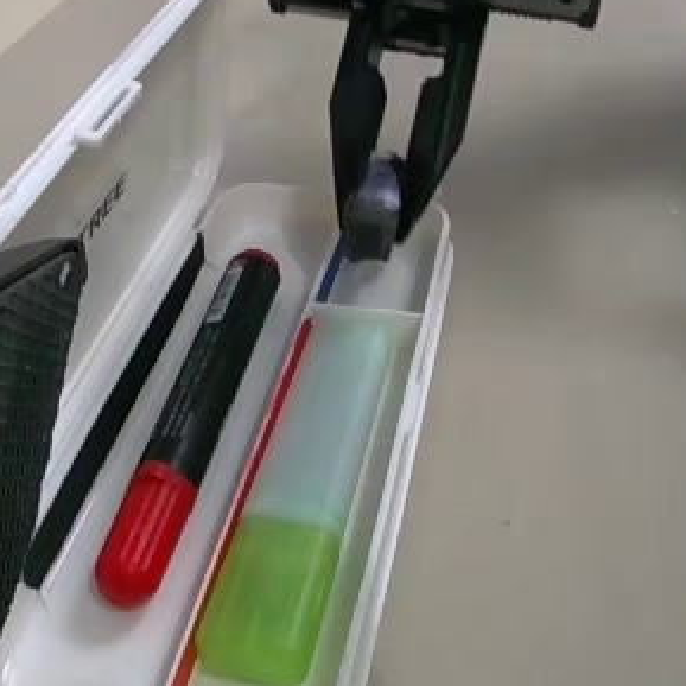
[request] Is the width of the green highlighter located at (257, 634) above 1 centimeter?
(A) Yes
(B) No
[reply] A
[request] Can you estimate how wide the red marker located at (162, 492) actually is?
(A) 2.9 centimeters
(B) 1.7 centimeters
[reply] B
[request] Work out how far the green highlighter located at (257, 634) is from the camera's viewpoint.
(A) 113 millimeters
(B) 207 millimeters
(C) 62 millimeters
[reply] B
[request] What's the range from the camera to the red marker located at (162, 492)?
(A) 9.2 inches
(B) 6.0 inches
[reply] A
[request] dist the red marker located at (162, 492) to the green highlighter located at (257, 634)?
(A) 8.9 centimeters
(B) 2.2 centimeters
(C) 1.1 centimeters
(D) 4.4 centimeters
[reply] D
